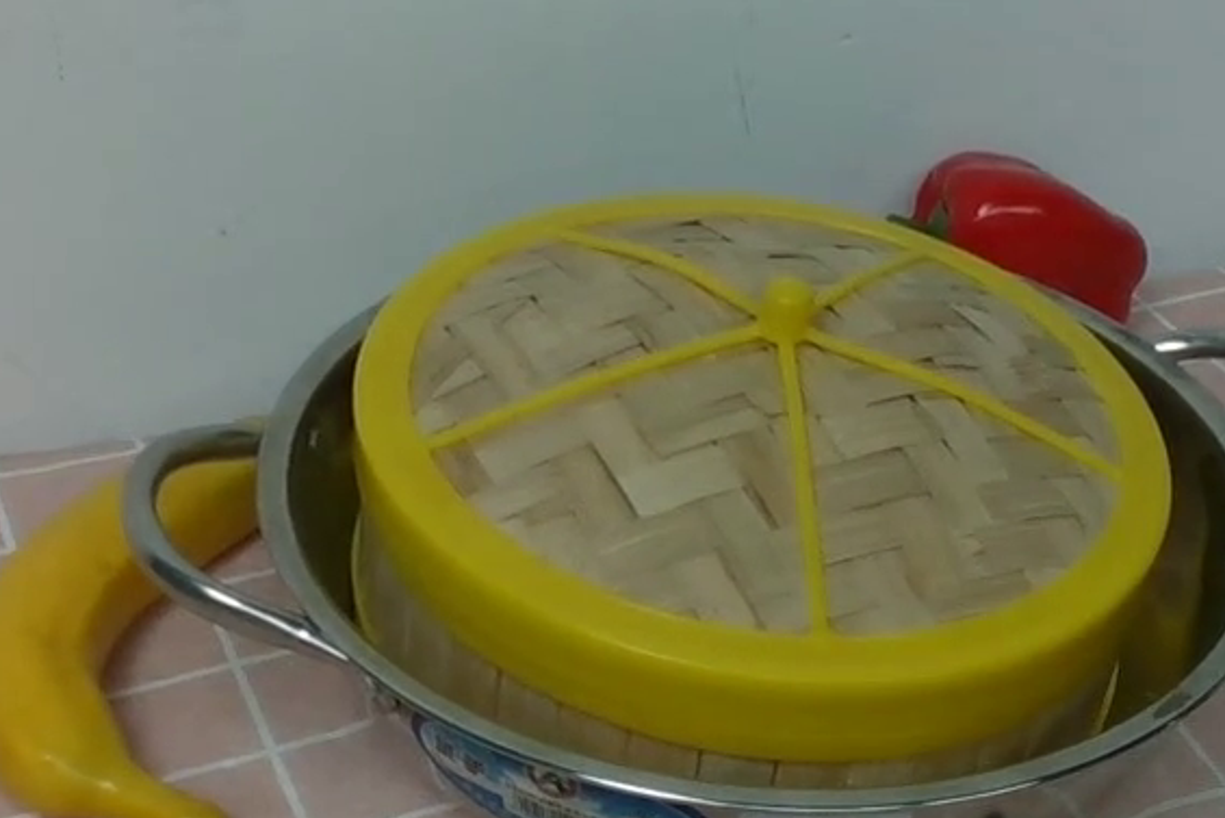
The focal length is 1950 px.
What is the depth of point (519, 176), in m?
0.655
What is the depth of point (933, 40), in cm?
69.0
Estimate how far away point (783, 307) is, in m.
0.497
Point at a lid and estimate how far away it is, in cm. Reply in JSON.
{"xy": [827, 591], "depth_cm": 45.6}
